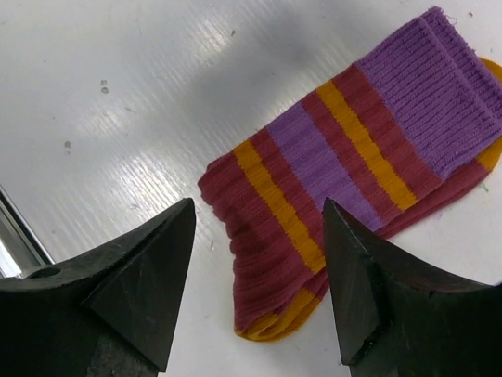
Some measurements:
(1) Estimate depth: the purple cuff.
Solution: 18.3cm
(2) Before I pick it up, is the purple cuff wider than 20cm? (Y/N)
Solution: N
